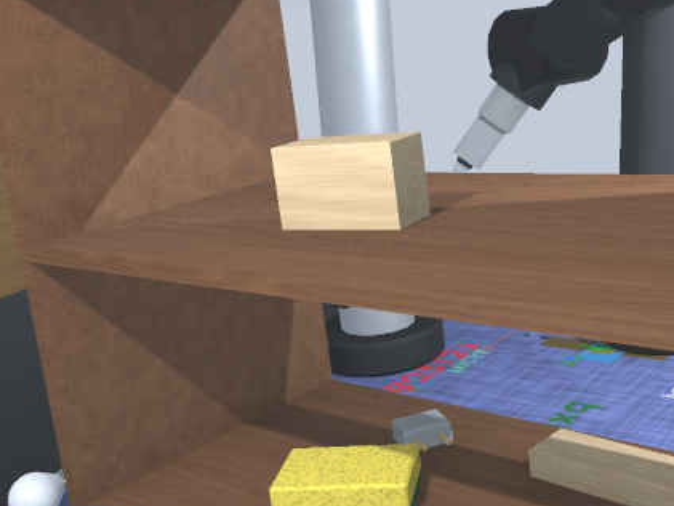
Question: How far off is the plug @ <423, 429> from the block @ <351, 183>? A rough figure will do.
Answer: Best guess: 25 cm.

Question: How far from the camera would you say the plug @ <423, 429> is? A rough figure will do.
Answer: Roughly 73 cm from the viewpoint.

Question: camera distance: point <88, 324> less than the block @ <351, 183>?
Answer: no

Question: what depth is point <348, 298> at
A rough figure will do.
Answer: Close to 46 cm.

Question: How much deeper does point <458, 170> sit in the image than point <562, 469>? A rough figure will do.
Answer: Looks like 52 cm.

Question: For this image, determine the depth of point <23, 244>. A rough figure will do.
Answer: Maybe 68 cm.

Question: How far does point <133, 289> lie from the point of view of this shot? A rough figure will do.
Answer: That's 74 cm.

